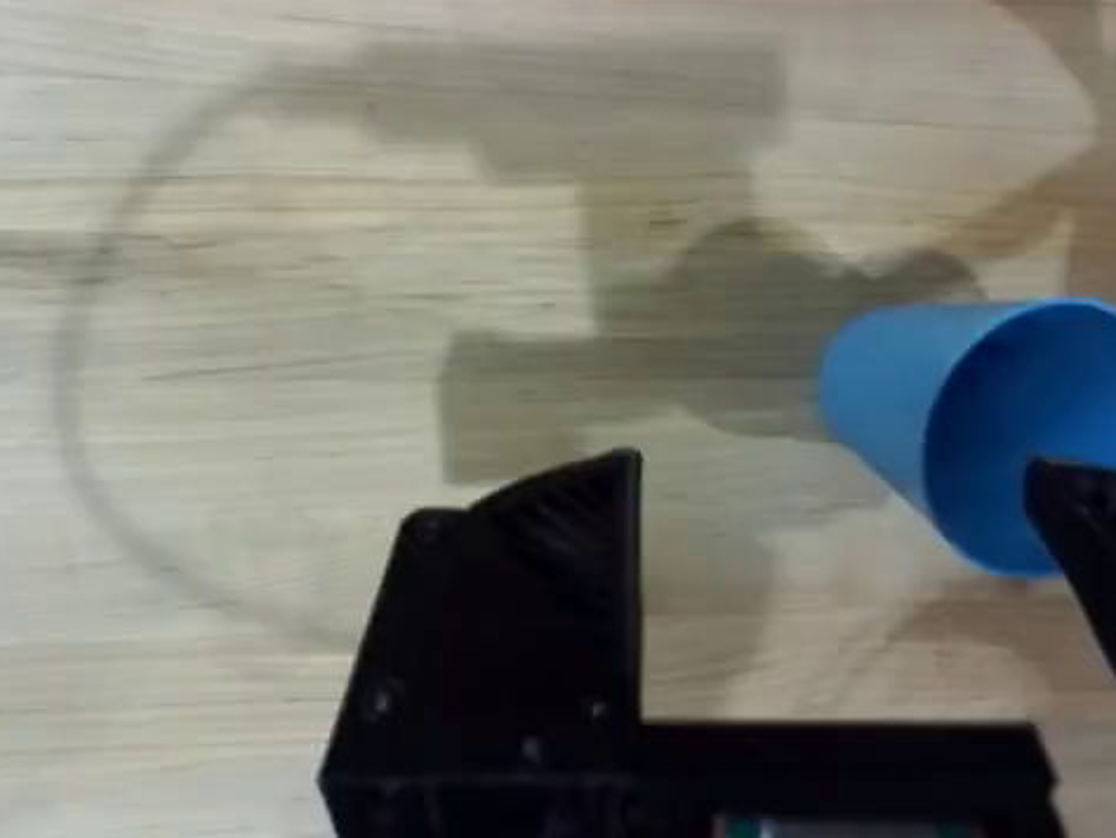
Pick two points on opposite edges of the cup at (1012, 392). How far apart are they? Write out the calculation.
Physical size: about 7.0 cm
Edge pixels: (911, 503), (1096, 302)
Size in the image = sqrt((1096 - 911)^2 + (503 - 302)^2) = 273 px
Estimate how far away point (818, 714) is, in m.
0.350
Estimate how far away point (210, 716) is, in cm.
30.6
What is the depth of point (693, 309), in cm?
30.6
